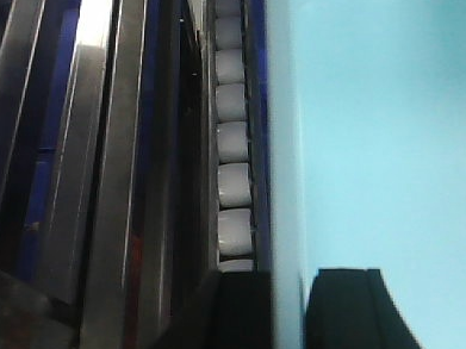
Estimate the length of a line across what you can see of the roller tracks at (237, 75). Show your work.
Actual size: about 3.5 cm
Edge pixels: (211, 76), (256, 75)
Apparent size = sqrt((256 - 211)^2 + (76 - 75)^2) = 45 px
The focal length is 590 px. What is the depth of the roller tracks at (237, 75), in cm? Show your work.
Depth = focal length * actual size / apparent size = 590 * 3.5 / 45 = 45.9 cm
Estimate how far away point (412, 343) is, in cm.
8.5
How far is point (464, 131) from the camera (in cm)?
20.7
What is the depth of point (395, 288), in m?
0.212
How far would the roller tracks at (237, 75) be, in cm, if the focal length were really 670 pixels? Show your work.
Depth = focal length * actual size / apparent size = 670 * 3.5 / 45 = 52.1 cm
